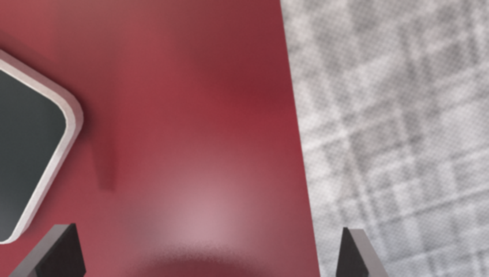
[request] how far is point [405, 141] off the gripper centerline, left or right? (in millimetres)
[reply] right: 65 millimetres
[request] Which gripper-frame move puts the fingers right at point [209, 137]? (in millimetres)
[reply] left: 1 millimetre, then up: 30 millimetres, then forward: 20 millimetres
[request] Along the gripper's pointing direction, how far is the fingertip plane from point [190, 73]? (in millimetres)
[reply] 20 millimetres
[request] Tell me how to nudge the arm so it's aiming right at point [190, 73]. (in millimetres)
[reply] left: 6 millimetres, then up: 52 millimetres
[request] How deep is point [405, 141] relative to the fingertips, in the gripper's pointing direction? (in millimetres)
[reply] 19 millimetres
[request] In the eye-in-hand camera, how far vertically is point [405, 141] from the gripper's approach line? (in millimetres)
[reply] up: 29 millimetres
